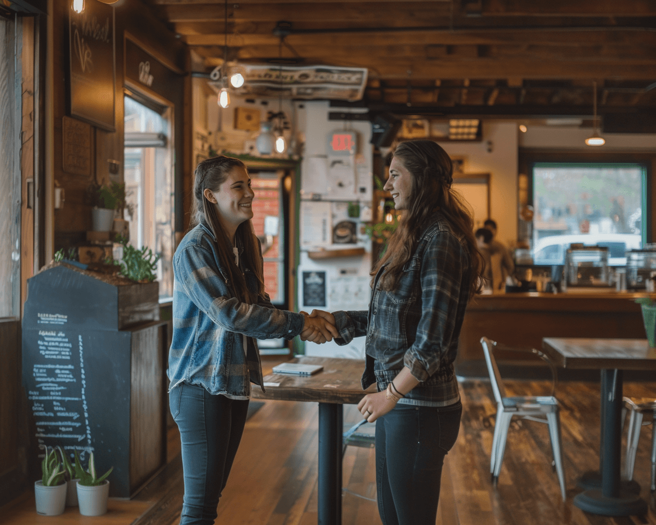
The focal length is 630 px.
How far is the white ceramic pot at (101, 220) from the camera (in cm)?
407.0
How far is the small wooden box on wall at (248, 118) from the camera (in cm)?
744.1
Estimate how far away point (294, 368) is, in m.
2.761
